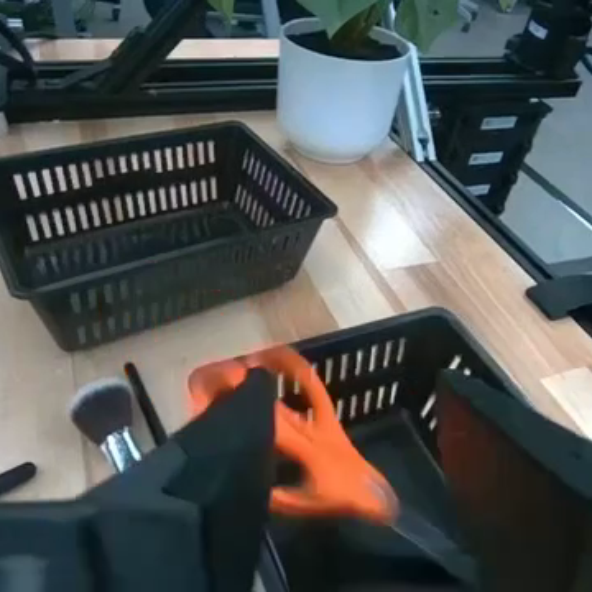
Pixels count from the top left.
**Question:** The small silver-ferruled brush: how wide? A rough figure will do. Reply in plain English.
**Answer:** A grasp on the small silver-ferruled brush requires a jaw opening of about 22 mm.

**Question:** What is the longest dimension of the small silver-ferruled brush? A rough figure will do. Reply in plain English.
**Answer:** The longest visible dimension of the small silver-ferruled brush is 34 mm.

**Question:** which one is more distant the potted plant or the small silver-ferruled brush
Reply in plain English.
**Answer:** Comparing the potted plant with the small silver-ferruled brush, the object at greater depth is the potted plant.

